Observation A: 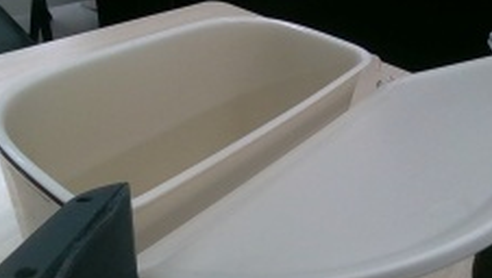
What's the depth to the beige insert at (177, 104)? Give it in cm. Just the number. 22.2
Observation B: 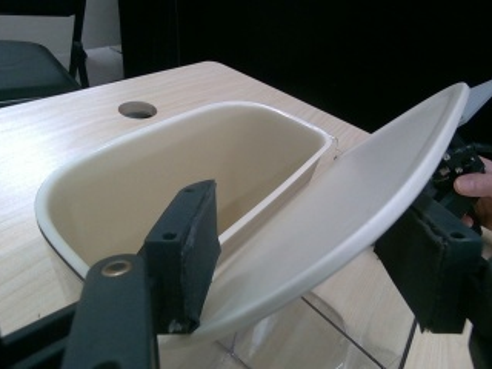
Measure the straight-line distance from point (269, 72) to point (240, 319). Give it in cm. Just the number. 99.2
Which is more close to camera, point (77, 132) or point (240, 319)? point (240, 319)
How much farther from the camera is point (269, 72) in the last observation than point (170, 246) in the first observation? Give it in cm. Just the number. 88.1
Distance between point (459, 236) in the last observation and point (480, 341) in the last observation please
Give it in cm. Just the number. 2.2
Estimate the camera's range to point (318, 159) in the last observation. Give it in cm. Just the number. 19.1
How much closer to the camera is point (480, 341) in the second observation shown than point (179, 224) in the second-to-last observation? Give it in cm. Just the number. 6.3
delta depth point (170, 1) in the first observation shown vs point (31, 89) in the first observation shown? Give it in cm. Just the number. 114.0
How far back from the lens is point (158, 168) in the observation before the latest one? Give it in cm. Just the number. 22.3
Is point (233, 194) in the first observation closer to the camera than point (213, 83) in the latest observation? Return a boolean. True
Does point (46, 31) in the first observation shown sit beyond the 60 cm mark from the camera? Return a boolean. True
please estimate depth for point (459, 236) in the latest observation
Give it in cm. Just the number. 7.0
